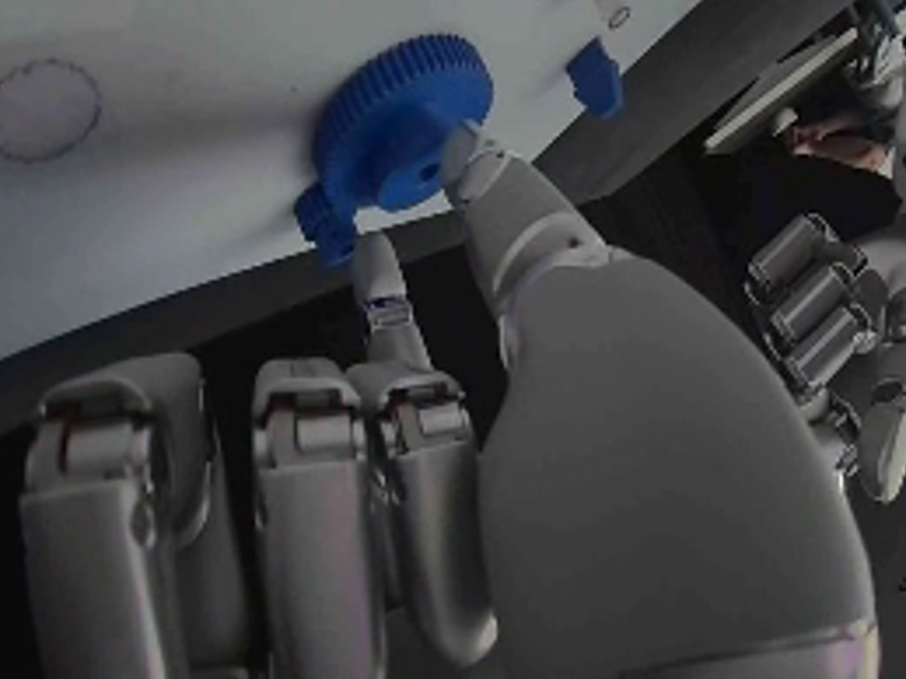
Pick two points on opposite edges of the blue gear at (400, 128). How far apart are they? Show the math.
Real size ≈ 7.7 cm
Endpoints: (293, 208), (485, 66)
Apparent size = √((485 − 293)² + (208 − 66)²) = 239 px
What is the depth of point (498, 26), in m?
0.139
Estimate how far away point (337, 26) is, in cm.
9.8
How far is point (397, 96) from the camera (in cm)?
11.9
